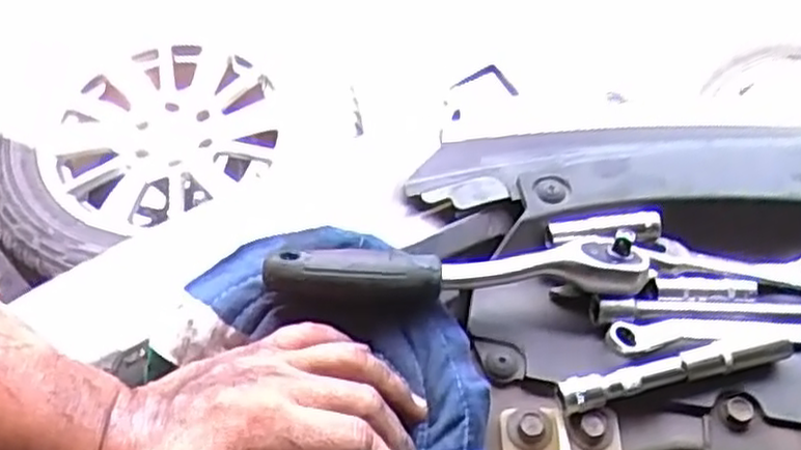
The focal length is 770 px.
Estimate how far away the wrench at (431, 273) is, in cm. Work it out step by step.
Edge pixels: (263, 273), (649, 266)
Actual size across the line of sight ~ 19.6 cm
Apparent size = sqrt((649 - 263)**2 + (273 - 266)**2) = 386 px
Depth = focal length * actual size / apparent size = 770 * 19.6 / 386 = 39.1 cm
